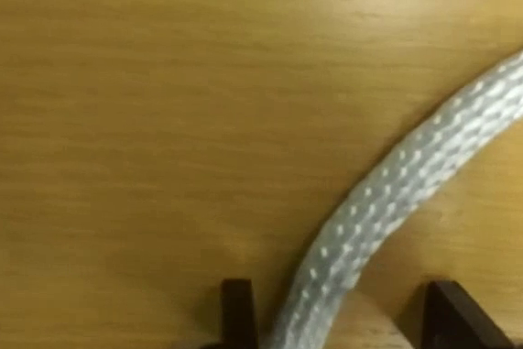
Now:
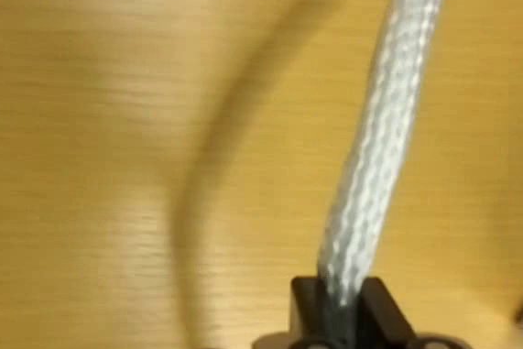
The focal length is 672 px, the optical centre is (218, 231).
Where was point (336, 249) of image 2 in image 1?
moved
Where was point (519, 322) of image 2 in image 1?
out of view
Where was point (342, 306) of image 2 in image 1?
on the gripper
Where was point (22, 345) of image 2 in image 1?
out of view
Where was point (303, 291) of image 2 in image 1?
on the gripper
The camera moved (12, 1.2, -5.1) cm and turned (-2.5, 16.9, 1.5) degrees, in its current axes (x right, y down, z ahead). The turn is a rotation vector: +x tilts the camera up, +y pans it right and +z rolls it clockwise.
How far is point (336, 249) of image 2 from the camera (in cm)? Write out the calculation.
In image 1: it moved, so can't triangulate
Depth ≈ 15.9 cm
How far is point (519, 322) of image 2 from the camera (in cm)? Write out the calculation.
In image 1: out of view, so can't triangulate
Depth ≈ 31.4 cm
